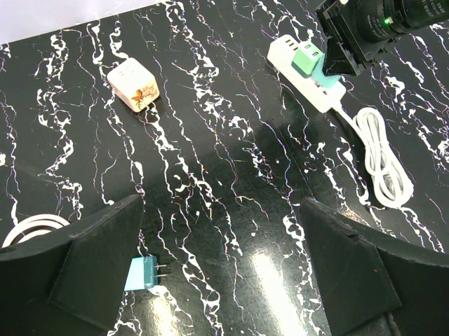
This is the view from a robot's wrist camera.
(1) An instruction says 'move ___ from the teal cube-like block seen at [307, 56] to reach the plug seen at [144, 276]' in the camera's view. Which word would make it wrong, left or right?
Solution: Right
(2) If you pull the teal cube-like block seen at [307, 56] toward the centre of the photo, on which side of it are you, left or right?
Solution: Left
(3) Which side edge of the image, left or right, would the plug reach first if pushed sideways along the shortest route out?
Solution: Left
